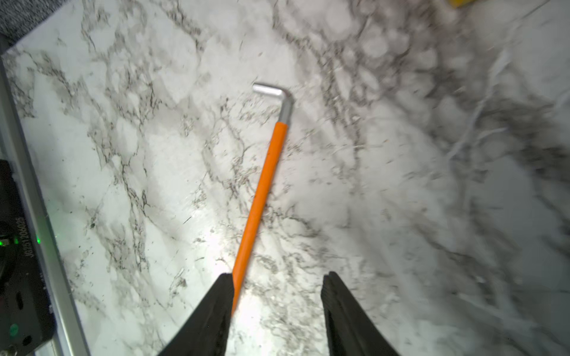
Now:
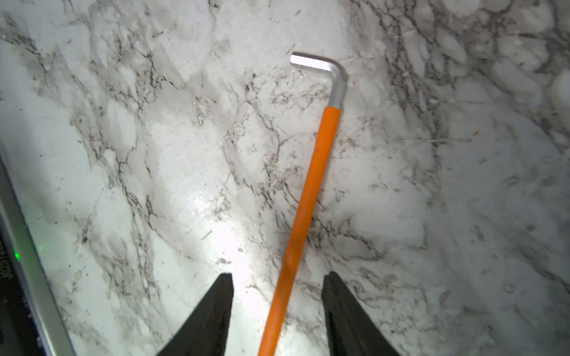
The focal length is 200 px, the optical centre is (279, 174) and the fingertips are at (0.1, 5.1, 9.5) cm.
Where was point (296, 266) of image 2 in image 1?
[253, 242]
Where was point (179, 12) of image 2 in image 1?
[174, 53]
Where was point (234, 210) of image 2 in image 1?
[208, 200]
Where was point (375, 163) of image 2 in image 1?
[313, 163]
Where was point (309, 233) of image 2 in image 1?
[264, 217]
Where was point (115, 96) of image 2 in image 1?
[123, 114]
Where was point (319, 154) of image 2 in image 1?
[270, 157]
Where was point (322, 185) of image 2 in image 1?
[274, 180]
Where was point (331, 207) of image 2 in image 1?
[280, 197]
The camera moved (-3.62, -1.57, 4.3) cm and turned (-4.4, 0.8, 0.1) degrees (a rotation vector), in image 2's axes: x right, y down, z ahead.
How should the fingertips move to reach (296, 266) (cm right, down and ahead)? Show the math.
Same point in image 1: (253, 242)
Lens distortion: small
Without the rotation = (253, 242) rotated by (4.4, -0.8, -0.1) degrees = (251, 225)
Disparity in x = 251 - 296 = -45 px
Pixels from centre = 251 - 279 = -28 px
Depth = (focal length * move right - pixels from centre * move ahead) / disparity = (200 * (-3.62) - (-28) * 4.3) / (-45) = (-724 - (-120.4)) / (-45) = -603.6 / (-45) = 13.4 cm
Right of the camera ≈ 1.2 cm
Down from the camera ≈ 5.7 cm
Offset = (right, down, depth) - fingertips = (1.2, 5.7, 13.4) - (0.1, 5.1, 9.5) = (1.1, 0.6, 3.9) cm
Is that point where the fingertips would close? no
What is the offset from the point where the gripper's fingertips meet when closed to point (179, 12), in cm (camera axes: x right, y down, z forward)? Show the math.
Same point in image 1: (174, 53)
Lens distortion: small
Without the rotation = (174, 53) rotated by (4.4, -0.8, -0.1) degrees = (165, 30)
Disparity in y = 30 - 12 = 18 px
Pixels from centre = 30 - 174 = -144 px
Depth = (focal length * move down - pixels from centre * move ahead) / disparity = (200 * (-1.57) - (-144) * 4.3) / 18 = (-314 - (-619.2)) / 18 = 305.2 / 18 = 17.0 cm
Right of the camera ≈ -8.4 cm
Down from the camera ≈ -12.9 cm
Offset = (right, down, depth) - fingertips = (-8.4, -12.9, 17.0) - (0.1, 5.1, 9.5) = (-8.5, -18.0, 7.5) cm
Is that point where the fingertips would close? no
